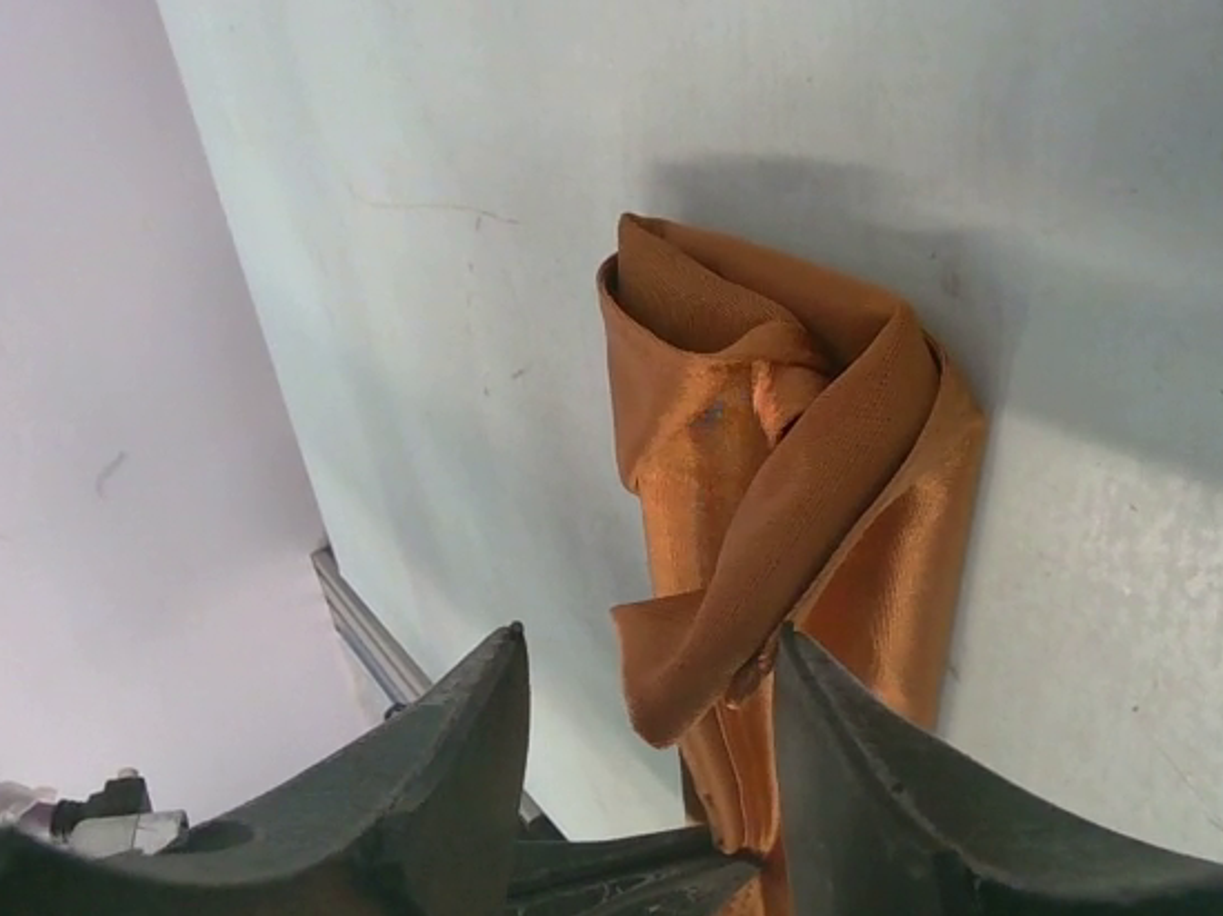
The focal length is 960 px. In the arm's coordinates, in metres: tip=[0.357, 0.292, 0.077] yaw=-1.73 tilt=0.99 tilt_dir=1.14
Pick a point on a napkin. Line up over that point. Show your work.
Napkin: pixel (777, 479)
Where the gripper would land: (773, 583)
Offset right in the picture ≈ -0.007 m
Offset up in the picture ≈ 0.015 m
Picture right, in the arm's axes = (cos(yaw), sin(yaw)) = (cos(-1.73), sin(-1.73)) = (-0.159, -0.987)
Picture up, in the arm's axes = (-sin(yaw), cos(yaw)) = (0.987, -0.159)
Move = offset right · picture right + offset up · picture up = -0.007 · (-0.159, -0.987) + 0.015 · (0.987, -0.159) = (0.016, 0.005) m
Target = tip + move = (0.357, 0.292) + (0.016, 0.005) = (0.373, 0.297) m
Distance to move = √(0.016² + 0.005²) = 0.017 m
Lined up already (within 0.02 m)? 0.017 < 0.02, so yes
